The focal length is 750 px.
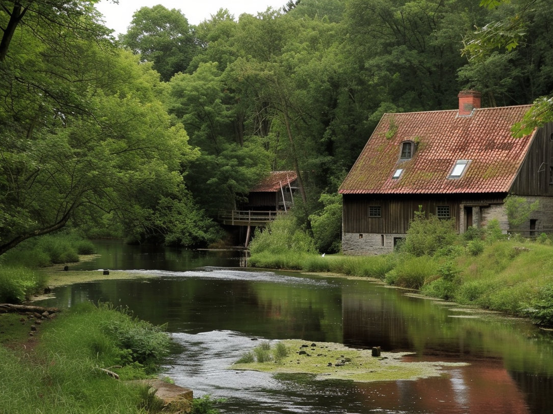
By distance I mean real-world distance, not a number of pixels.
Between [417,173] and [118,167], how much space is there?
1593 cm

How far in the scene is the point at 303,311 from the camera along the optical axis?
73.9ft

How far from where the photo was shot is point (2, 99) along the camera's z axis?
49.6 feet

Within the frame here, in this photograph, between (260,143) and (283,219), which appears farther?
(260,143)

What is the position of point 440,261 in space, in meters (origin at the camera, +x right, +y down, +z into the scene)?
(6.37, 2.12, 28.87)

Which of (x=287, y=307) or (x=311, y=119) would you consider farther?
(x=311, y=119)

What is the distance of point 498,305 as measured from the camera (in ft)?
72.3

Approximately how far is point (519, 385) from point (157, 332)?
813cm

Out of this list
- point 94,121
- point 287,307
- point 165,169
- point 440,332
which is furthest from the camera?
point 165,169

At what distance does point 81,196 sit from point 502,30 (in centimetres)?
1351

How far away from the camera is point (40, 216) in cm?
2025

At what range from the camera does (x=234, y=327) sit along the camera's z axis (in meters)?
19.6

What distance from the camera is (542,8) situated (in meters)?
39.5

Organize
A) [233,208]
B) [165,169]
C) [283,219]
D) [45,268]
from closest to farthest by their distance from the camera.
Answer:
[165,169], [45,268], [283,219], [233,208]

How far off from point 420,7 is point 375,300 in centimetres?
2773

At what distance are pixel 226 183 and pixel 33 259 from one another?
26532mm

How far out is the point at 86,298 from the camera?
24.1 metres

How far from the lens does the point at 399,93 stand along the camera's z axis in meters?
48.8

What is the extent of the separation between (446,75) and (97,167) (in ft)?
110

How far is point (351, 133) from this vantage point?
4681 centimetres

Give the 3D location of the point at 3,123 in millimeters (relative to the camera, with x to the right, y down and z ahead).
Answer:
(-5378, -1657, 14914)

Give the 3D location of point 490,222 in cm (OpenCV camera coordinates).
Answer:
(916, 66, 3174)

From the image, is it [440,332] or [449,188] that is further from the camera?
[449,188]
